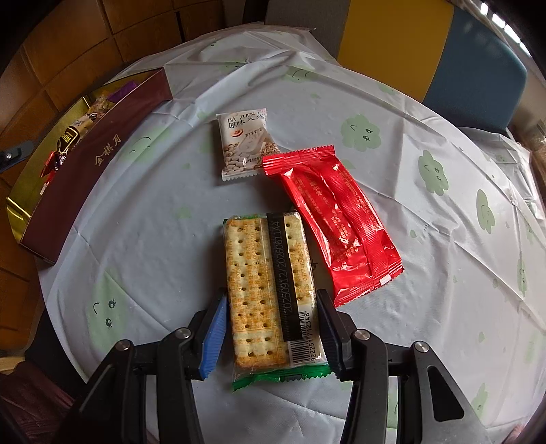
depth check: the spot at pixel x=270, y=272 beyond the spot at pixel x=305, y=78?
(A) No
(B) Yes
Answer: (A)
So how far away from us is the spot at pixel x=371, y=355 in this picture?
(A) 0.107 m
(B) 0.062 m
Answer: (B)
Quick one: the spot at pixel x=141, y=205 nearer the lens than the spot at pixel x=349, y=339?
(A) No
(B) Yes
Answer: (A)
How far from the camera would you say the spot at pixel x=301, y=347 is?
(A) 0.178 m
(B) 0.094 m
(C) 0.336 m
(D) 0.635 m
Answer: (B)
